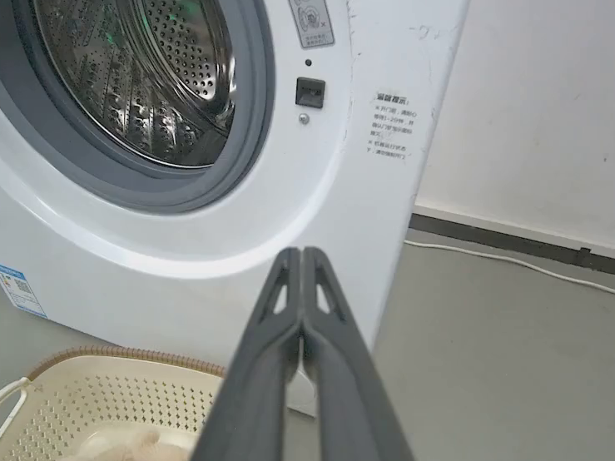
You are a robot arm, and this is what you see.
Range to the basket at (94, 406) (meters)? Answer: Somewhere near 0.536 meters.
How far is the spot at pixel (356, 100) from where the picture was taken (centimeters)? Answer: Roughly 29.4 centimeters.
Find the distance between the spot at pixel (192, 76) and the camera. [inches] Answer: I'd estimate 25.3 inches.
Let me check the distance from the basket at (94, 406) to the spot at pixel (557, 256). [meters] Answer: approx 0.929 meters
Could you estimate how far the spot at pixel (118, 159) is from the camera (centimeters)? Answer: Depth: 52.1 centimeters.
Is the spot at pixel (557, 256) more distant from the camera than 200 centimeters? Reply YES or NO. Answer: NO
